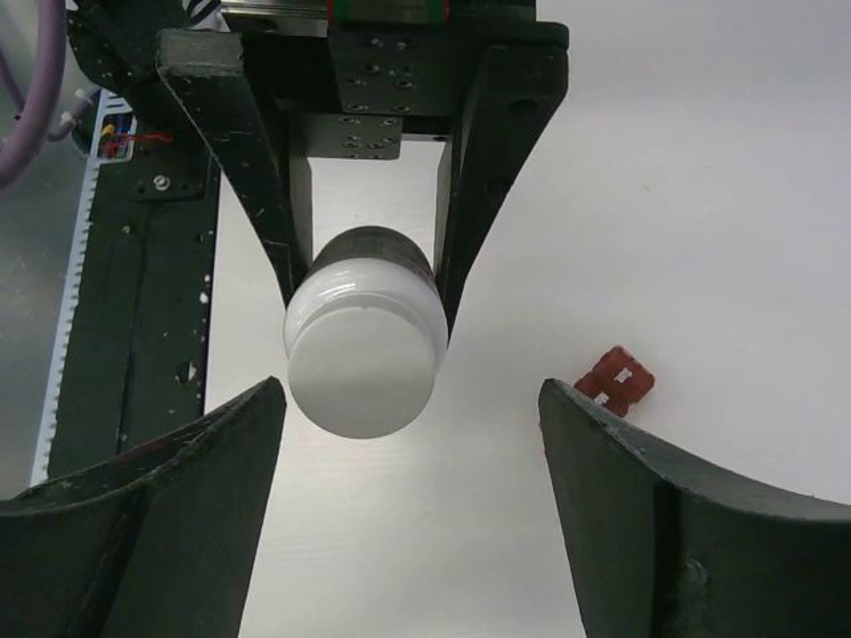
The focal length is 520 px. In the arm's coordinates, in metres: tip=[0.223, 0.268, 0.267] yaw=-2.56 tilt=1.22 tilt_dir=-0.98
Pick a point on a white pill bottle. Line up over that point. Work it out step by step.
White pill bottle: pixel (364, 324)
Where the gripper would land: (412, 394)
Gap right in the picture ~ -0.012 m
Gap up in the picture ~ 0.013 m
Picture right, in the arm's axes = (cos(yaw), sin(yaw)) = (cos(-2.56), sin(-2.56)) = (-0.836, -0.549)
Picture up, in the arm's axes = (-sin(yaw), cos(yaw)) = (0.549, -0.836)
Move = gap right * picture right + gap up * picture up = -0.012 * (-0.836, -0.549) + 0.013 * (0.549, -0.836) = (0.017, -0.004) m
Goal = tip + move = (0.223, 0.268) + (0.017, -0.004) = (0.240, 0.264) m
Length of the move = sqrt(0.017**2 + (-0.004)**2) = 0.017 m
Lined up to begin with (within 0.02 m)? 0.017 < 0.02, so yes
